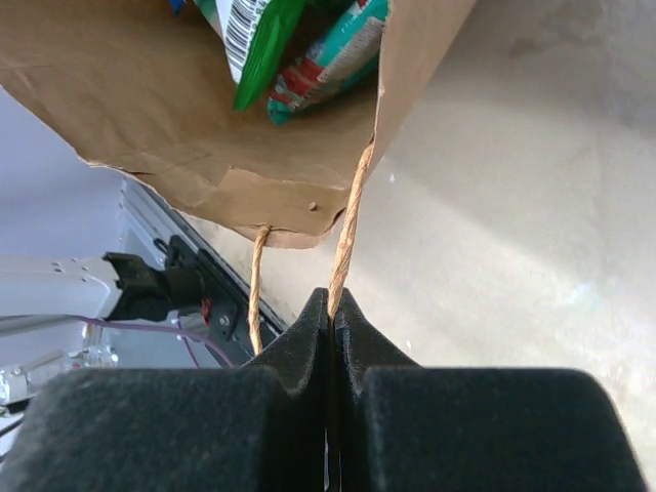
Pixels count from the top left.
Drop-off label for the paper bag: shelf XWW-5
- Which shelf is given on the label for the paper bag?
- Shelf XWW-5
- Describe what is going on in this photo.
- A dark two-fingered gripper is holding the twisted paper handle of a brown paper bag with colourful packets inside. Below is a pale, scuffed surface, and on the left there is some white and black equipment with cables.
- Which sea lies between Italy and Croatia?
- The Adriatic Sea
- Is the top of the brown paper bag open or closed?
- Open
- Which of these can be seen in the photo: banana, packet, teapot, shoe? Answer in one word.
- Packet
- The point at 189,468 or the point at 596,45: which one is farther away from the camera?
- The point at 596,45 is the more distant one.
